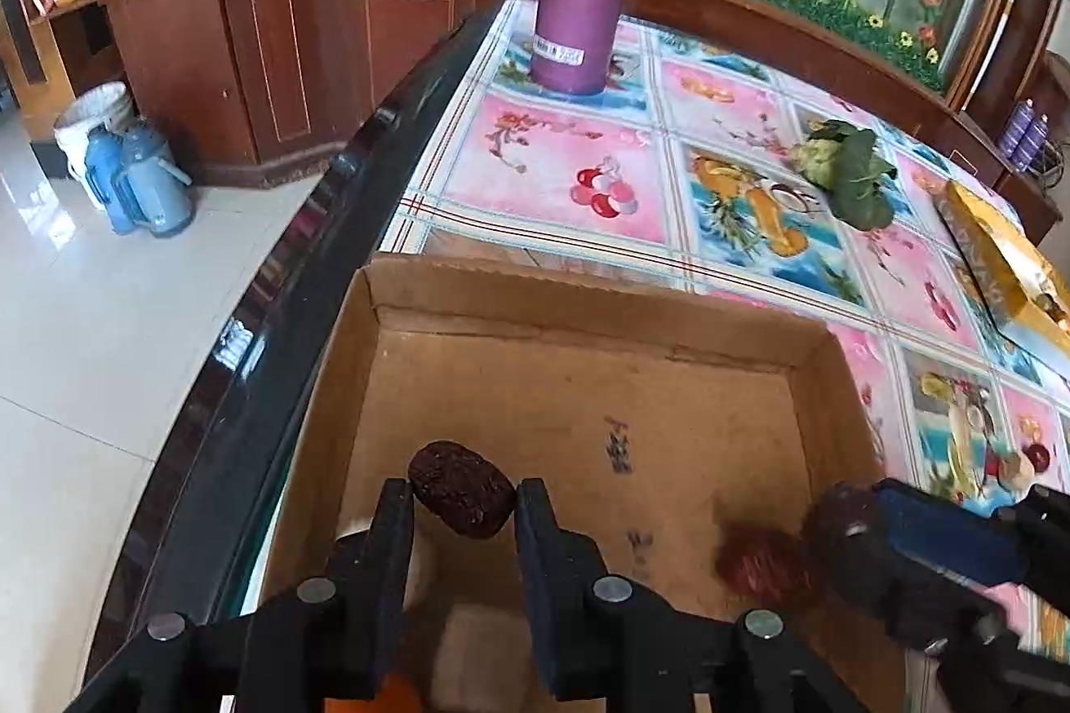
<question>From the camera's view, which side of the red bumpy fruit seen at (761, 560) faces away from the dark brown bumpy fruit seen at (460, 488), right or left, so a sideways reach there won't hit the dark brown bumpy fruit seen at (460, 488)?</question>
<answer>Right.</answer>
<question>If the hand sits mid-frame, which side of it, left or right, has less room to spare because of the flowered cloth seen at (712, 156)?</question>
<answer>Right.</answer>
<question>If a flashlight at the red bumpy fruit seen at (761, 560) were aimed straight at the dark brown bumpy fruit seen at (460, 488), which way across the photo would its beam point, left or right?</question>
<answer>Left.</answer>
